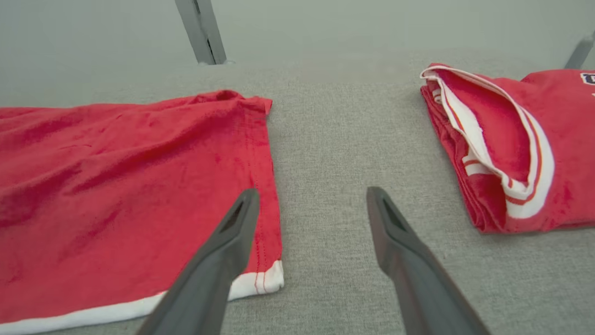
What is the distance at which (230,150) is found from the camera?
215mm

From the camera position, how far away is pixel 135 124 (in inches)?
8.22

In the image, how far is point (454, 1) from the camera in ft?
1.996

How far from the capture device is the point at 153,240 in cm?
17.8

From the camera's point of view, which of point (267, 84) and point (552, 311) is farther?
point (267, 84)

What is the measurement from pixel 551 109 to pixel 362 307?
227 millimetres

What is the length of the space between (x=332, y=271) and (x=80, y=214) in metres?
0.172

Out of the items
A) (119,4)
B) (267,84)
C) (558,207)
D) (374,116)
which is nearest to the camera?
(558,207)

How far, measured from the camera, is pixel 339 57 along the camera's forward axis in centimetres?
37.2

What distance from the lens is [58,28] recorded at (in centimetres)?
63.7

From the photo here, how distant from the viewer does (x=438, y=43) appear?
26.56 inches

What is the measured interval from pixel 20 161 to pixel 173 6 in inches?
21.38

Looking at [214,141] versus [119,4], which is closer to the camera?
[214,141]

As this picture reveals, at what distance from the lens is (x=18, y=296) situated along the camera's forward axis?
0.162 m

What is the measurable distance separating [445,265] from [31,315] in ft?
0.838

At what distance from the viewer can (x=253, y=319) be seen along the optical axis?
0.500 feet

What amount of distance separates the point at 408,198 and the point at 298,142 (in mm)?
103

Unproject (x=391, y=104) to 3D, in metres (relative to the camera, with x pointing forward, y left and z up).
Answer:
(0.278, -0.095, 0.064)

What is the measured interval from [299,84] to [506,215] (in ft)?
0.793

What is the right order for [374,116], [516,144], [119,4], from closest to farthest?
[516,144], [374,116], [119,4]

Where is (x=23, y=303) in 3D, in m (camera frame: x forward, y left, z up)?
(0.160, 0.171, -0.085)

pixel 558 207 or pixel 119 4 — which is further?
pixel 119 4

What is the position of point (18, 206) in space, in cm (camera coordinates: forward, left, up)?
(17.8, 18.8, -2.7)
